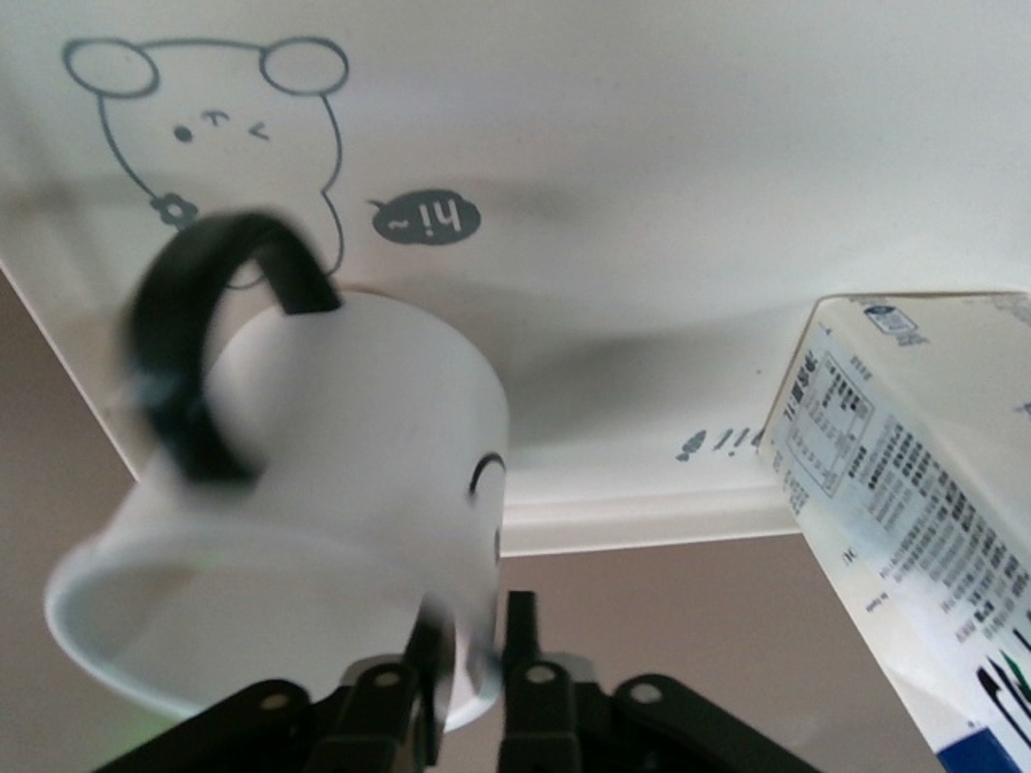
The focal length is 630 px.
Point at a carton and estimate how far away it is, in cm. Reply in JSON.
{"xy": [896, 443], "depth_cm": 16.2}
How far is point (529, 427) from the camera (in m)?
0.219
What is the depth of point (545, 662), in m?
0.121
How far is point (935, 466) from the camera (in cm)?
15.1
